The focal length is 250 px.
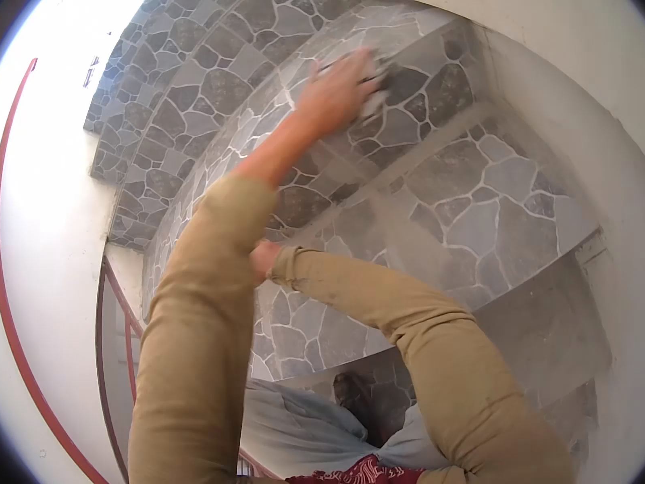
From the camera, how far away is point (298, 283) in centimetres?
33.6

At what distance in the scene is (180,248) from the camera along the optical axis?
0.755 feet

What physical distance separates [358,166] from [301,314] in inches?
14.03

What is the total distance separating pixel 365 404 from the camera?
58.7 centimetres

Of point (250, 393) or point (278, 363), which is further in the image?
point (278, 363)

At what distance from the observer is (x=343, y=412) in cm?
49.5

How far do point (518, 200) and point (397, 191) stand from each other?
24.9 cm

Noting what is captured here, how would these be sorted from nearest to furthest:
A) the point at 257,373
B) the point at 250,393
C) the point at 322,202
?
the point at 250,393 → the point at 322,202 → the point at 257,373

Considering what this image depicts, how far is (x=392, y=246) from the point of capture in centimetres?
47.5

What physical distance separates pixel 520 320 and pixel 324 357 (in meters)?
0.47

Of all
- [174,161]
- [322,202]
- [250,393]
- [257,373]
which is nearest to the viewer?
[250,393]

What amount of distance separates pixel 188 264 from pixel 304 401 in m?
0.43

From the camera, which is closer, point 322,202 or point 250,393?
point 250,393

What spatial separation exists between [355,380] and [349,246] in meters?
0.41

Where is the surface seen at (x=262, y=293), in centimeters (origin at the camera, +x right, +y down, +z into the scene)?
(-17.3, 14.6, 68.9)

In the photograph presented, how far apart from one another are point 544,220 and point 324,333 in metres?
0.49

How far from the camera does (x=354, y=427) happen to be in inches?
18.84

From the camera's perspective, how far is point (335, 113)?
305mm

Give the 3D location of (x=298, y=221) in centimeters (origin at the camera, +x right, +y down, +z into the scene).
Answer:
(-5.9, -5.0, 60.5)

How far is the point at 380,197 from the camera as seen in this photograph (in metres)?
0.52

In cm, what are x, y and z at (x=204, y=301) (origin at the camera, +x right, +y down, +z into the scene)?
(-11.6, 5.7, 22.0)

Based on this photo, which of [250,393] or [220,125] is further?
[220,125]

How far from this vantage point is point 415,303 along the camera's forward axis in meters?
0.25
